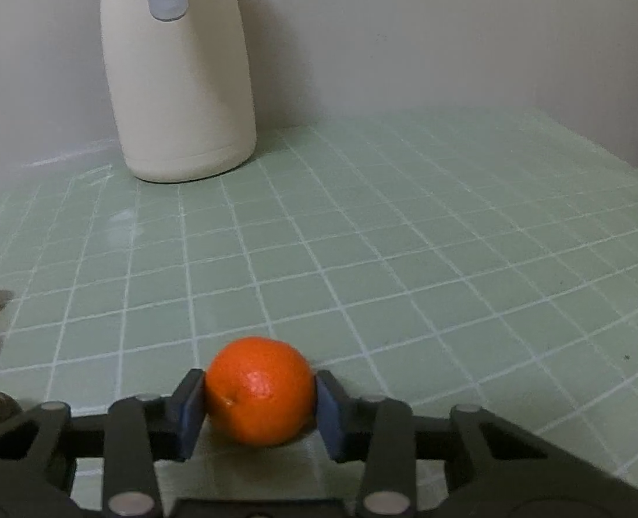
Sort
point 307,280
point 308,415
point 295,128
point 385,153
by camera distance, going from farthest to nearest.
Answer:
point 295,128 → point 385,153 → point 307,280 → point 308,415

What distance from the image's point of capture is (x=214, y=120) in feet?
1.11

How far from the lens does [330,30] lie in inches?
17.48

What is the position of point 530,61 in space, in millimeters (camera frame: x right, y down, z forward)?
(316, -285, 530)

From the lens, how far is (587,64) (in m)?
0.56

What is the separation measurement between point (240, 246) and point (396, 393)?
14.1 cm

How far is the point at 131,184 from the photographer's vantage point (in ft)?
1.21

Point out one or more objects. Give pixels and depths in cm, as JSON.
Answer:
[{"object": "orange", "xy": [260, 392], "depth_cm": 13.1}]

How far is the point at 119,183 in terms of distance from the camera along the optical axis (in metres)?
0.37

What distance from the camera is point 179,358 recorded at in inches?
7.27

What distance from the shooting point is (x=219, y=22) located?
0.30m

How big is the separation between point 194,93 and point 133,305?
0.614 feet

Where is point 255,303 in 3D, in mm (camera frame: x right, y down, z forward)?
(-32, 23, 218)

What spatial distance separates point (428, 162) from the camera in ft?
1.24

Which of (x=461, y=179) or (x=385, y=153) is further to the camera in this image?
(x=385, y=153)

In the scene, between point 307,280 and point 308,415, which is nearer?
point 308,415

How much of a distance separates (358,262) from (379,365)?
8.0cm

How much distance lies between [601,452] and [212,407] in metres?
0.15
